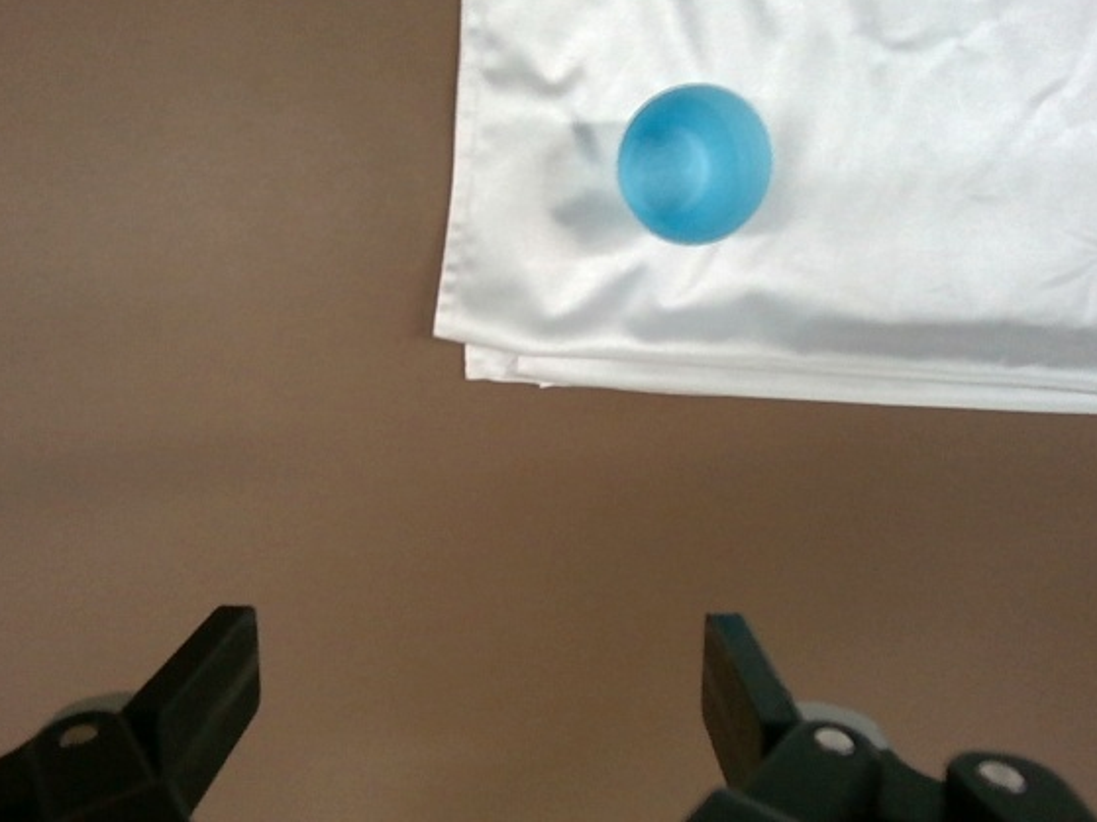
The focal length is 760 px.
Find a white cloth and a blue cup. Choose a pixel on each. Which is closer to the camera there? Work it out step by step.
White cloth: pixel (937, 46), depth ≈ 43.0 cm
Blue cup: pixel (695, 154), depth ≈ 36.3 cm
Compare the depths: 36.3 < 43.0
Closer to the camera: blue cup
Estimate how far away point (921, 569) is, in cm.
49.5
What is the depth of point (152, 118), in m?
0.436
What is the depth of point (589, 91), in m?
0.433
